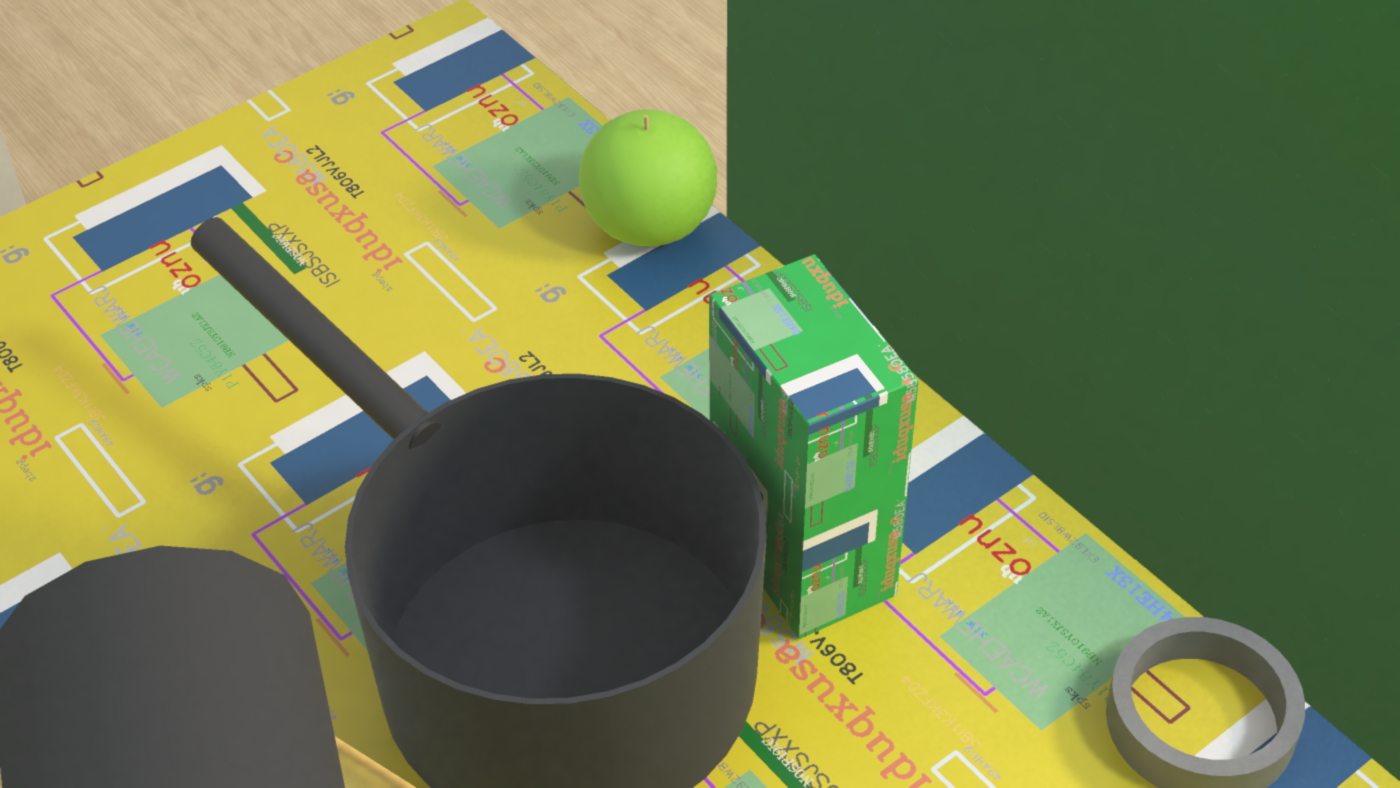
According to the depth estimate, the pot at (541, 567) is 111.9 centimetres from the camera.
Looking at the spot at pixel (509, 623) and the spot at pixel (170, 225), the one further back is the spot at pixel (170, 225).
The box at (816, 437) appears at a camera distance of 97.5 centimetres.
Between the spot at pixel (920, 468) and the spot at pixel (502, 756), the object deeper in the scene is the spot at pixel (920, 468).
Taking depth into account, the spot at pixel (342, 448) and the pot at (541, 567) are 14.7 centimetres apart.
